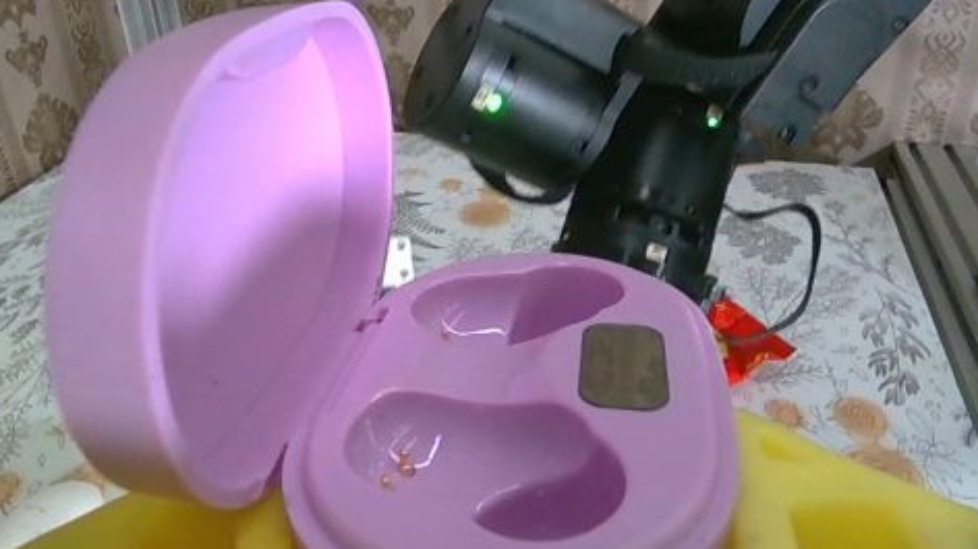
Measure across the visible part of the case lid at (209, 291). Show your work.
True size ~ 3.9 cm
Edge pixels: (174, 494), (258, 10)
Size in pixels = sqrt((258 - 174)**2 + (494 - 10)**2) = 491 px
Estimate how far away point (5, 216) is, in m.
0.640
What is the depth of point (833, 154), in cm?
74.1
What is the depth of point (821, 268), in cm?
54.9
